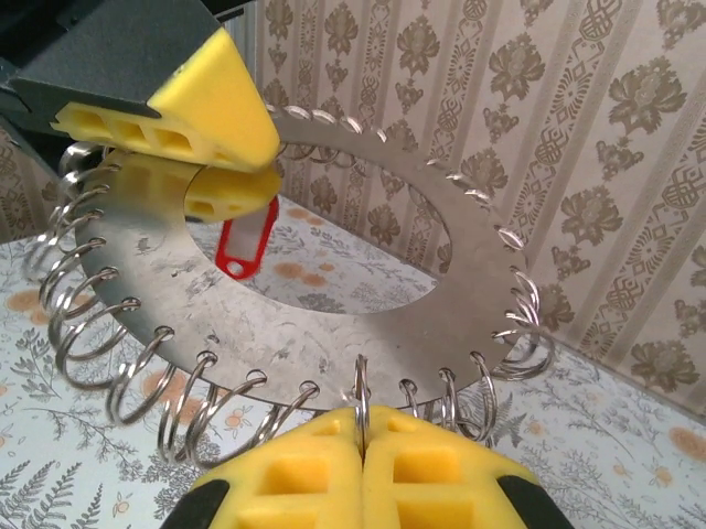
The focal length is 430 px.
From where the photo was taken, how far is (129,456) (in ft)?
1.139

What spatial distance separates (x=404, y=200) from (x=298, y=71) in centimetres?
29.6

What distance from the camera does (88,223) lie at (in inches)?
4.71

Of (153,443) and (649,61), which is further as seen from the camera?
(649,61)

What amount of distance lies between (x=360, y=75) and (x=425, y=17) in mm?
132

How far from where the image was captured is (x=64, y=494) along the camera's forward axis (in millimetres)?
316

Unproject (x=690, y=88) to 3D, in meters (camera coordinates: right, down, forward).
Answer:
(0.324, -0.170, 0.413)

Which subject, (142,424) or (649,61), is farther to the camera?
(649,61)

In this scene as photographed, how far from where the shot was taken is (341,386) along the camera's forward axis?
103mm

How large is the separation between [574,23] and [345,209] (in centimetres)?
43.1

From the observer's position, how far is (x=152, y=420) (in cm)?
37.8

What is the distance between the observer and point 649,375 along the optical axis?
0.518m

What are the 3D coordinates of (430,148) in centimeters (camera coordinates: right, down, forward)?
(10.7, -16.6, 61.7)

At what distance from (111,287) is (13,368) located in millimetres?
402

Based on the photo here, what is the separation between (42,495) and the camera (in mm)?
314

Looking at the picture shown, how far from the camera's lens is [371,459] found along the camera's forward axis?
6.8 centimetres

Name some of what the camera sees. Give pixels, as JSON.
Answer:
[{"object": "red tag-like key", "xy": [237, 246]}]

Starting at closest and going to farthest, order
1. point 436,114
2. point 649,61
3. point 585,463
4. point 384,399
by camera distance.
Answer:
point 384,399 < point 585,463 < point 649,61 < point 436,114
